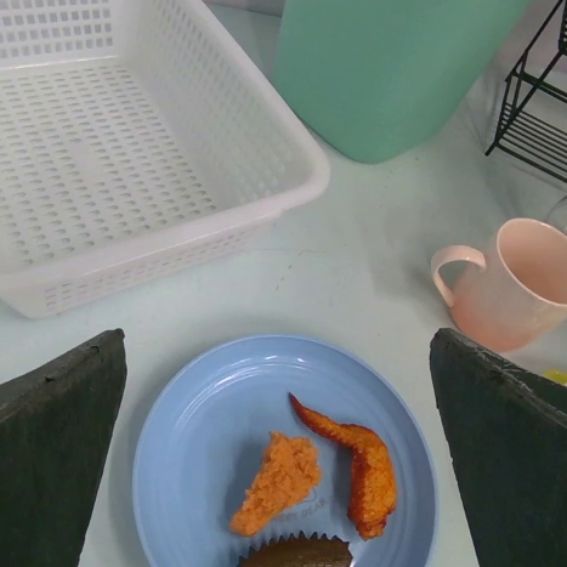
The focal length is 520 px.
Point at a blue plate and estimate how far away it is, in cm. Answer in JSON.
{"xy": [224, 403], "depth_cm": 36.5}
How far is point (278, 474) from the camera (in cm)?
31.9
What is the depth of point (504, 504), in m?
0.101
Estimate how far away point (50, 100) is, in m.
0.496
